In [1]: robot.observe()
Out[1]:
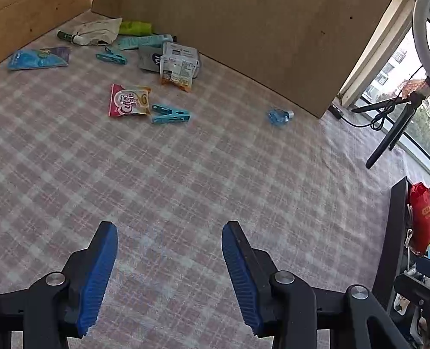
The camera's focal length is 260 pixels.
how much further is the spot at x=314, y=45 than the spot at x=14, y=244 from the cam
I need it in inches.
7.8
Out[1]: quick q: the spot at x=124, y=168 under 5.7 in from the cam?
Nope
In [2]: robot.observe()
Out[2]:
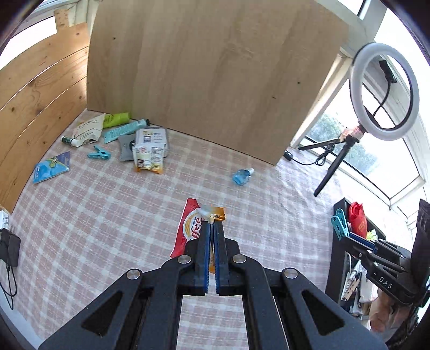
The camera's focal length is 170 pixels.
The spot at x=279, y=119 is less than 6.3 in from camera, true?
Nope
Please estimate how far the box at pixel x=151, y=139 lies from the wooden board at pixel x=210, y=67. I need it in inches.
7.1
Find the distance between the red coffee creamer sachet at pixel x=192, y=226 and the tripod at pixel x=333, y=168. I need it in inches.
15.4
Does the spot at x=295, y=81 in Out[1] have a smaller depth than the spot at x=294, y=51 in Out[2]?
Nope
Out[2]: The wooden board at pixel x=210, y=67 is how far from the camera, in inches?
10.1
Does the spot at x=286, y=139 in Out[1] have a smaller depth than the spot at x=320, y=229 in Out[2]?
Nope
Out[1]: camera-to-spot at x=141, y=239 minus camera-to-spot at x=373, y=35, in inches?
-6.7
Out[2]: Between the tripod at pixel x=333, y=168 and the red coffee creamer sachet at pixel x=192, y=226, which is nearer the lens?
red coffee creamer sachet
